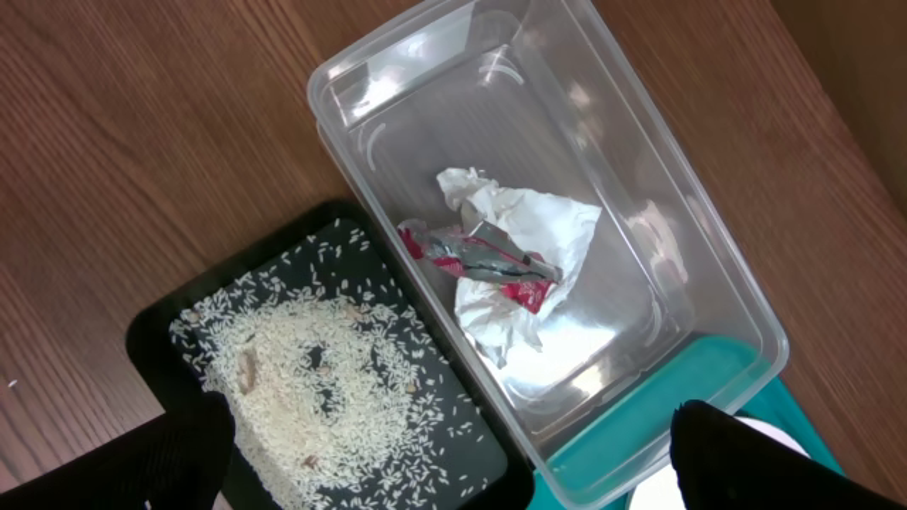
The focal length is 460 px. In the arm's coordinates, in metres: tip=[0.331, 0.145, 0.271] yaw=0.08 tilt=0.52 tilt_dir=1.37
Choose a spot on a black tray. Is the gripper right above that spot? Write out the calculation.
Black tray: at (159, 356)
Spot straight below the gripper: (398, 312)
Gap right in the picture ≈ -0.176 m
Gap up in the picture ≈ -0.033 m
Picture right, in the arm's axes = (cos(yaw), sin(yaw)) = (cos(0.08), sin(0.08)) = (0.997, 0.080)
Picture up, in the arm's axes = (-sin(yaw), cos(yaw)) = (-0.080, 0.997)
Move = gap right * picture right + gap up * picture up = -0.176 * (0.997, 0.080) + (-0.033) * (-0.080, 0.997) = (-0.173, -0.047) m
Goal = tip + move = (0.331, 0.145) + (-0.173, -0.047) = (0.158, 0.098) m
Distance to move = sqrt((-0.173)^2 + (-0.047)^2) = 0.179 m
Lined up (within 0.02 m)? 0.179 >= 0.02, so no
